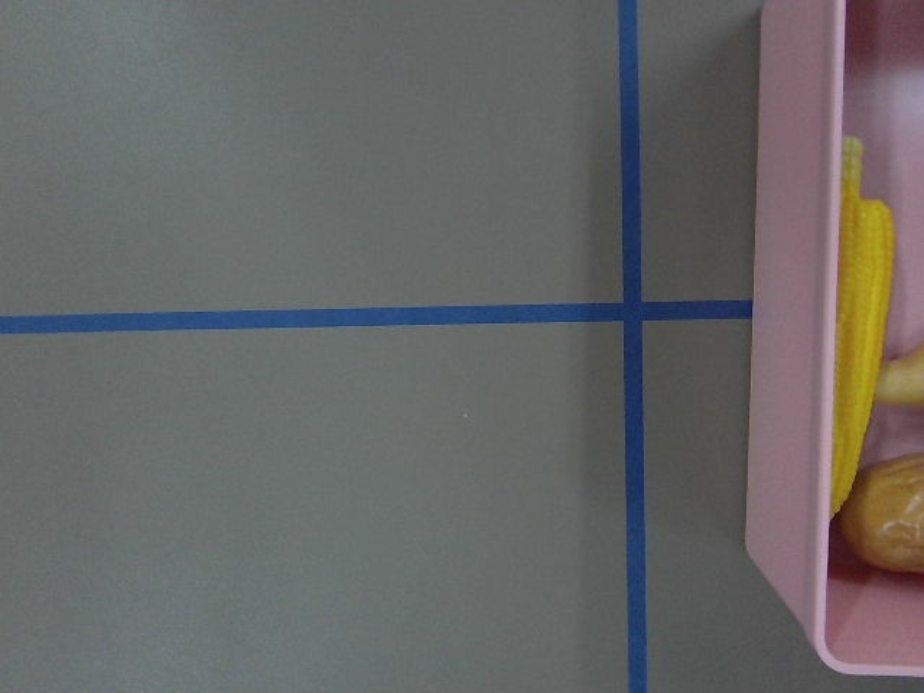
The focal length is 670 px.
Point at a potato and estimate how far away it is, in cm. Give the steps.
Pixel: (881, 519)
Opposite edges: (880, 464), (880, 566)
Span in the image = 566 - 464 = 102 px
Real span ≈ 4.9 cm
Distance = focal length * real span / span in the image = 670 * 4.9 / 102 = 32.2 cm
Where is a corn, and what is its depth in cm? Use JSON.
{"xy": [868, 231], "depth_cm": 30.7}
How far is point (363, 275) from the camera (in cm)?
37.0
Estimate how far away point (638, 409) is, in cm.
36.4
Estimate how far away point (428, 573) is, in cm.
37.3
